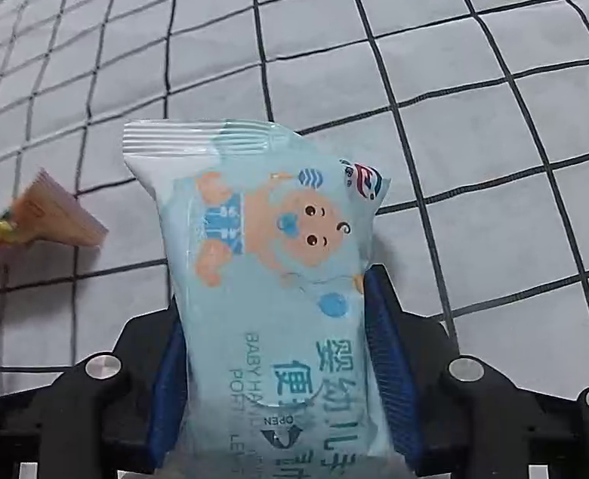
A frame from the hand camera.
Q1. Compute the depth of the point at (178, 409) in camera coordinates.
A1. Estimated at 8.3 cm.

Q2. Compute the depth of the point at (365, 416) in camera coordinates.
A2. 9.0 cm or so.

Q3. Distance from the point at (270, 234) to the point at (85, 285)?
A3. I get 11.5 cm.

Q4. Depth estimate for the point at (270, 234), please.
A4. Depth: 9.7 cm.

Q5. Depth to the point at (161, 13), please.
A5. 22.1 cm.

